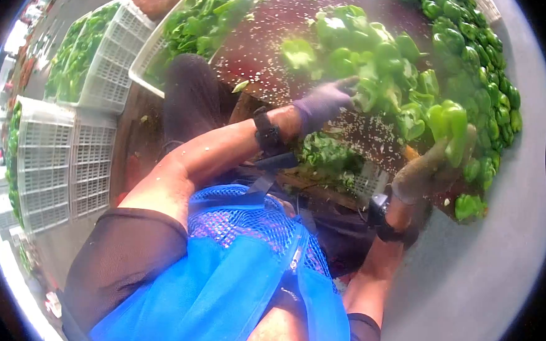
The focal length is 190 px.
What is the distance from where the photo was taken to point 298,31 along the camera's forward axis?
0.41 metres

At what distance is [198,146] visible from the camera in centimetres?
26.7

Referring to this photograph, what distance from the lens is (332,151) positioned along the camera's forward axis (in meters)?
0.74

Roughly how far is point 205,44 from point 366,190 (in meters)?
0.77

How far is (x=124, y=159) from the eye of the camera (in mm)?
678

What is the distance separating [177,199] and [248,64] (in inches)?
14.61

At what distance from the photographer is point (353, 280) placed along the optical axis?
322 millimetres

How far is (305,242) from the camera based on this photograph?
25.0 cm

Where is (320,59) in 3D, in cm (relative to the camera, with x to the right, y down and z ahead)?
(12.2, -28.0, 41.5)

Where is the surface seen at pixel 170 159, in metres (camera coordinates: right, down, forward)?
(-0.152, -0.015, 0.255)

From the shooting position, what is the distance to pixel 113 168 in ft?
2.13

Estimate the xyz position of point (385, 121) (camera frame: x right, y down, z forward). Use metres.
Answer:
(0.297, -0.124, 0.430)

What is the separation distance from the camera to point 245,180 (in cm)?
41.2

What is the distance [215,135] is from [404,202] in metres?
0.30

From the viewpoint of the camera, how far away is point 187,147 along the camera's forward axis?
0.27 metres
